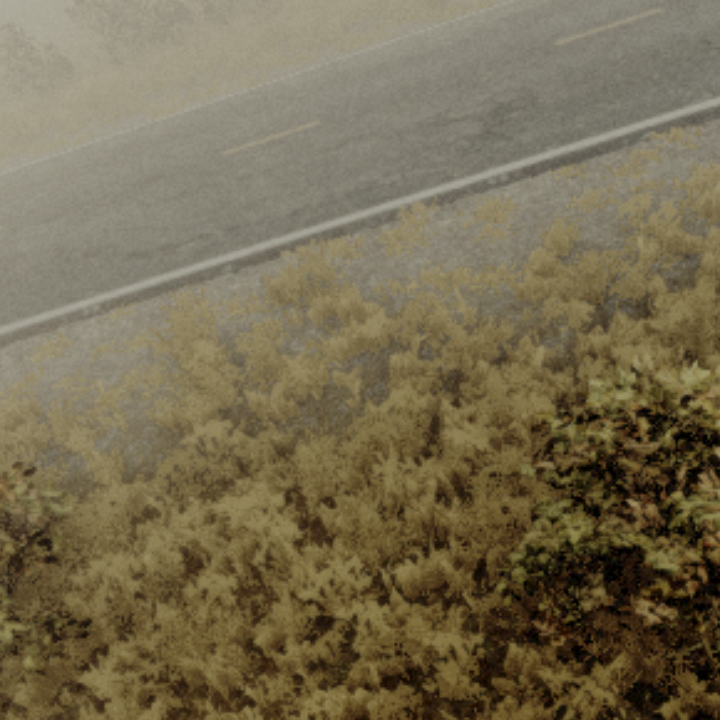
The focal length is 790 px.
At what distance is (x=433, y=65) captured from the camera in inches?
587

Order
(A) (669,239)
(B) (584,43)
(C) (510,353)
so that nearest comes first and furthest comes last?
(C) (510,353), (A) (669,239), (B) (584,43)

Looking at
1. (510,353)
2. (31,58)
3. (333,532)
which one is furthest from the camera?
(31,58)

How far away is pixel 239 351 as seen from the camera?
9.01m

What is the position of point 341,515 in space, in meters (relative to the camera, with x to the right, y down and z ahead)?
(-0.18, 1.38, 6.83)

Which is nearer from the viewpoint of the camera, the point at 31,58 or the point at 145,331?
the point at 145,331

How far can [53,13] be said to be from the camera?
31425 millimetres

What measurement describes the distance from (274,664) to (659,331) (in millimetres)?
4818

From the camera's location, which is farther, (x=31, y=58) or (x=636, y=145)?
(x=31, y=58)

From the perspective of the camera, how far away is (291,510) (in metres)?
7.07

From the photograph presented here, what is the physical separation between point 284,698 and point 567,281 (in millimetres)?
4958

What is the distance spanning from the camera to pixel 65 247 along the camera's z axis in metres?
12.7

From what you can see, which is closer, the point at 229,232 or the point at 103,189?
the point at 229,232

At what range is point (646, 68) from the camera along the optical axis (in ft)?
40.8

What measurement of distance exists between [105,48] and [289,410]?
663 inches

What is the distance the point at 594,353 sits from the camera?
811 cm

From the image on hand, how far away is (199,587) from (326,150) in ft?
28.0

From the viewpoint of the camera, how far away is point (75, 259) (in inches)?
483

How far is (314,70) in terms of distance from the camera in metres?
16.9

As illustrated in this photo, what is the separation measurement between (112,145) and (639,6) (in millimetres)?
10009

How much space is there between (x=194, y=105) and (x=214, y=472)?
40.4 feet

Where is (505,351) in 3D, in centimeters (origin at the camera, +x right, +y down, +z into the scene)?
(147, -4, 834)

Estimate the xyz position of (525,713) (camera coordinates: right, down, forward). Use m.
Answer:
(0.99, 2.16, 4.65)
